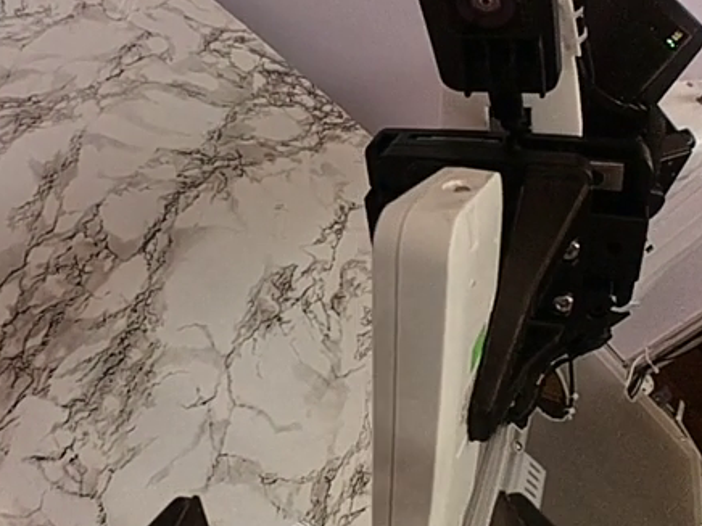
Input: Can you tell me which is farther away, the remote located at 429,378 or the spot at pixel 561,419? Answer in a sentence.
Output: The spot at pixel 561,419, it's more distant.
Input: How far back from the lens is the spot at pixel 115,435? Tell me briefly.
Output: 30.4 cm.
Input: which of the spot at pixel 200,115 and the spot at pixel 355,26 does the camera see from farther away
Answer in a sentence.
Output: The spot at pixel 355,26 is further.
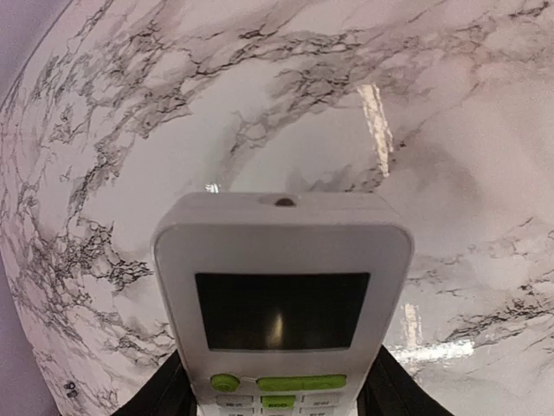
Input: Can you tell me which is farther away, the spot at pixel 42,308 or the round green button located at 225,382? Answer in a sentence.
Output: The spot at pixel 42,308, it's more distant.
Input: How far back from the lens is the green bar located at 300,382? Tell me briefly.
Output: 7.3 cm.
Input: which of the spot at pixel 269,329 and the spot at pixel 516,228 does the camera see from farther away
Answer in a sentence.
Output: The spot at pixel 516,228 is further.
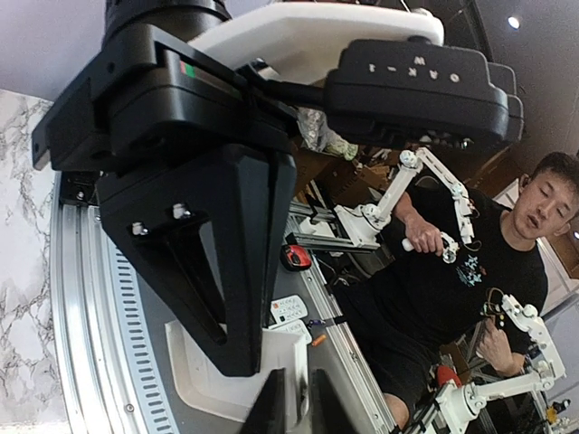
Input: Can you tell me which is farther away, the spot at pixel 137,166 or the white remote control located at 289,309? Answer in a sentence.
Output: The white remote control located at 289,309, it's more distant.
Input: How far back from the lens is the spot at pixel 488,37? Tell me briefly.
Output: 215.9 cm.
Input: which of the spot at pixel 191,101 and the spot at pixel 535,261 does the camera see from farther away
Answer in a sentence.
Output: The spot at pixel 535,261 is further.
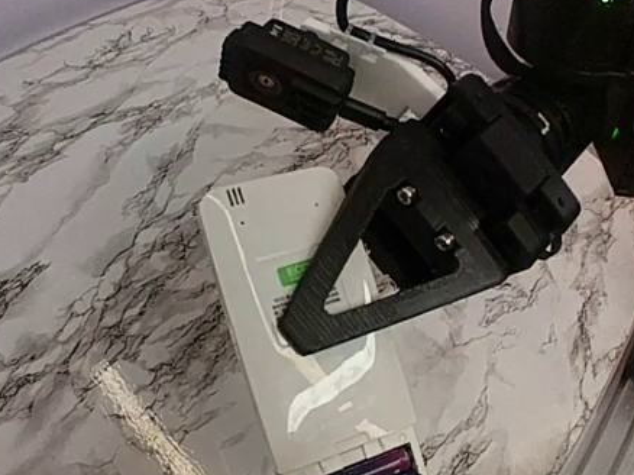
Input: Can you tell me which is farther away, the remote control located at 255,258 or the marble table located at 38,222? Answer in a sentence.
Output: The marble table, it's more distant.
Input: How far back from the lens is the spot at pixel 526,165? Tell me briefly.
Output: 15.5 cm.
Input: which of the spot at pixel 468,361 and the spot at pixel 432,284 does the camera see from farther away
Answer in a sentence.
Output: The spot at pixel 468,361 is further.
